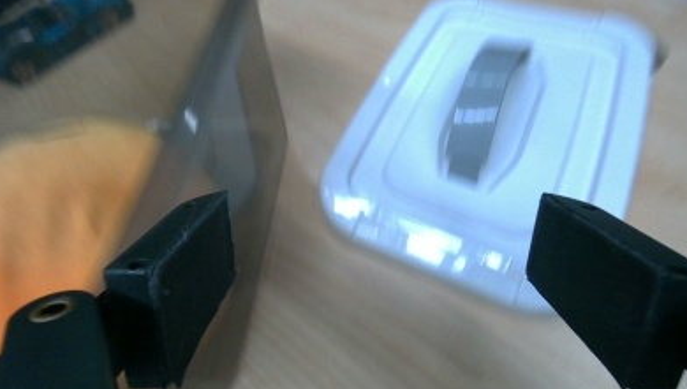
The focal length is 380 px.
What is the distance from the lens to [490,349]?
19.1cm

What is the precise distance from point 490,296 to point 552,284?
129 mm

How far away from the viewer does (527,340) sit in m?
0.191

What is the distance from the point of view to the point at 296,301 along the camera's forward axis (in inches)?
8.48

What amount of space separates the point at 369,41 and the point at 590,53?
0.547 feet

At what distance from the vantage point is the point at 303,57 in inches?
12.68

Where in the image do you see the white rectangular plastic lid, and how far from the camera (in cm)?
[499, 152], 23.9 cm

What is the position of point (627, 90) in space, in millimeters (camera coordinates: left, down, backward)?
(-187, -68, -251)

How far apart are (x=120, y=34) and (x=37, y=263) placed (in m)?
0.270

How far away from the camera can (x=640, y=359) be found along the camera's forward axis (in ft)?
0.203

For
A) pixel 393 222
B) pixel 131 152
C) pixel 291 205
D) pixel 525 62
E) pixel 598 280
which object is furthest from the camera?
pixel 525 62

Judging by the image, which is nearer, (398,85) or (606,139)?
(606,139)

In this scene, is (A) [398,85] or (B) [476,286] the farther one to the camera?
(A) [398,85]

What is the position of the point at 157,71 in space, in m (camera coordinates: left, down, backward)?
(0.163, -0.108, -0.335)

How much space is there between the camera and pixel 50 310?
0.192 ft

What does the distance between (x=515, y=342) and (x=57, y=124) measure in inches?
14.61

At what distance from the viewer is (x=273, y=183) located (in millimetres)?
258

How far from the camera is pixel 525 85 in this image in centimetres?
26.5
